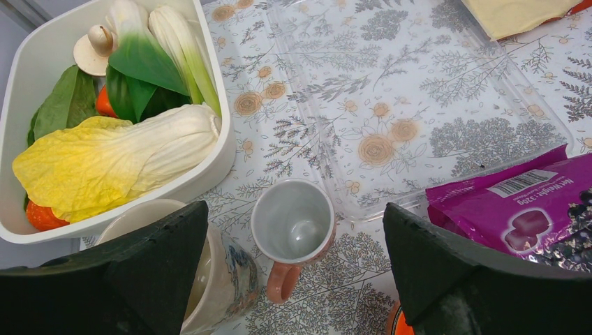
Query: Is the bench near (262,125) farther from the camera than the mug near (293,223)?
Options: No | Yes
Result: Yes
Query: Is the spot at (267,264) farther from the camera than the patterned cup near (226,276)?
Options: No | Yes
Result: Yes
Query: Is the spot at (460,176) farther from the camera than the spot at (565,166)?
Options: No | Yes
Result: Yes
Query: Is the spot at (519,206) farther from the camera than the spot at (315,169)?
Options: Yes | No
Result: No
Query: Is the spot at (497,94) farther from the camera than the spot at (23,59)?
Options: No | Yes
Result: No
